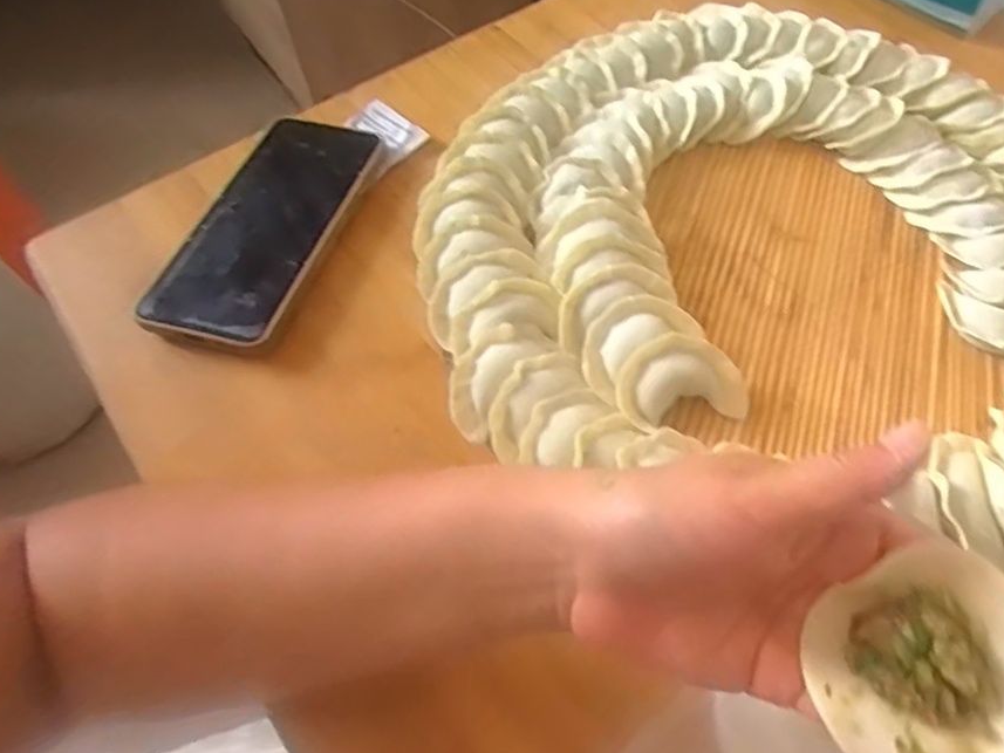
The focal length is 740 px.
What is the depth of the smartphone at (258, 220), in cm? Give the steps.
Edge pixels: (348, 127), (189, 339)
True size across the line of sight ≈ 15.7 cm
Size in the image = √((348 - 189)² + (339 - 127)²) = 265 px
Distance from the camera = focal length · true size / size in the image = 740 · 15.7 / 265 = 43.8 cm
